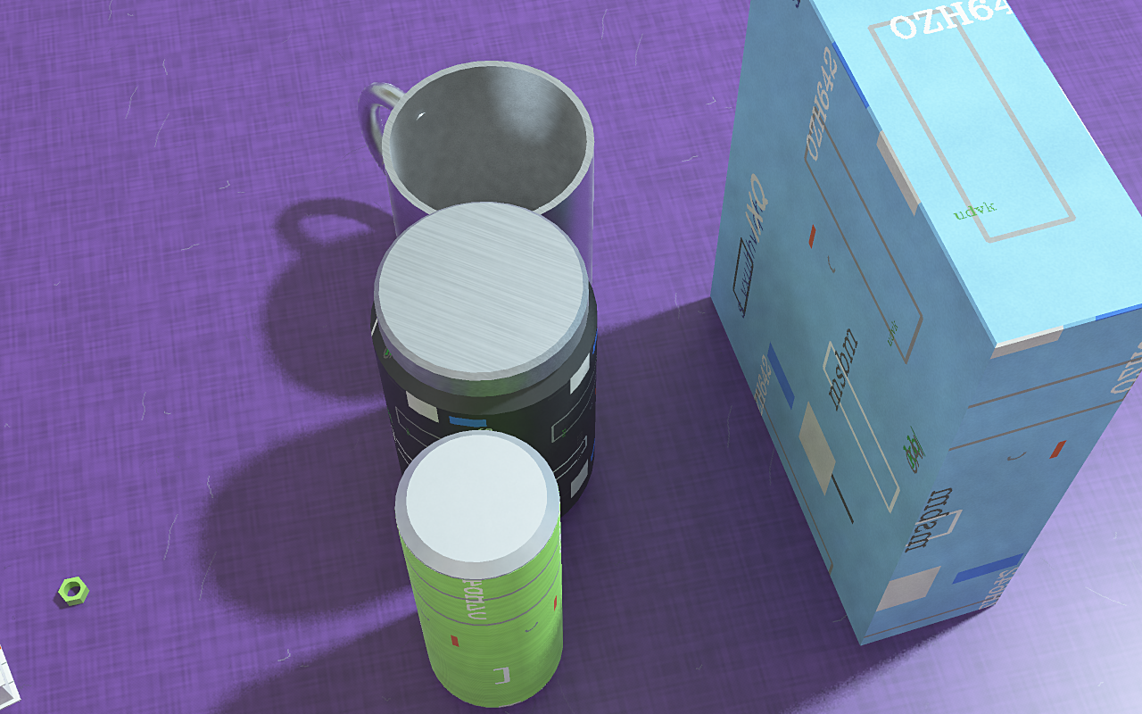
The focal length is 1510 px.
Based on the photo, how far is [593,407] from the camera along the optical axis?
23.06 inches

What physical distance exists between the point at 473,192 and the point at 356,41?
0.408 feet

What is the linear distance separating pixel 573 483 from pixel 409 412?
90mm

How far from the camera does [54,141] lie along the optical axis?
0.73 metres

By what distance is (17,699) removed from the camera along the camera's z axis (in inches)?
23.05

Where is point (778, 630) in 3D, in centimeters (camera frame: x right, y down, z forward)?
(8.2, 10.9, 60.0)

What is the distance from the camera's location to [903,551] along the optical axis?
51.8cm

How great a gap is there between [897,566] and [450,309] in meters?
0.18

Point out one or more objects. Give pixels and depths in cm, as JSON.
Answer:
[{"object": "nut", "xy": [70, 585], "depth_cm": 60.9}]

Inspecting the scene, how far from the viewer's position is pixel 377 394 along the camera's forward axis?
65.7cm

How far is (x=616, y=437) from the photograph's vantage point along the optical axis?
2.117 feet

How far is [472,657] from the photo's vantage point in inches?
21.00

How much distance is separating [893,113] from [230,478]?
32.9 centimetres

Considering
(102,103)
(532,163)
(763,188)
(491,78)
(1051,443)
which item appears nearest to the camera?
(1051,443)

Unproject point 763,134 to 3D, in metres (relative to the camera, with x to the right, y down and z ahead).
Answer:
(0.070, -0.081, 0.548)

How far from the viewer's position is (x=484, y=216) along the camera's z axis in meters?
0.54

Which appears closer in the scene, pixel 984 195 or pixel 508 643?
pixel 984 195

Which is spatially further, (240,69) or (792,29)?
(240,69)
